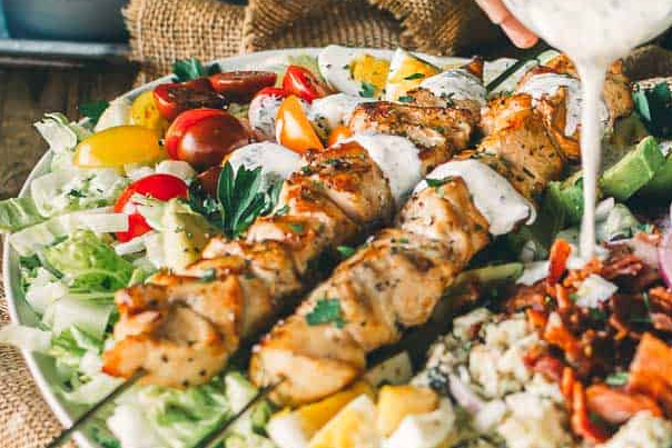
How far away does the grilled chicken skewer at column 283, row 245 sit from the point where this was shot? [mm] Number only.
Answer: 733
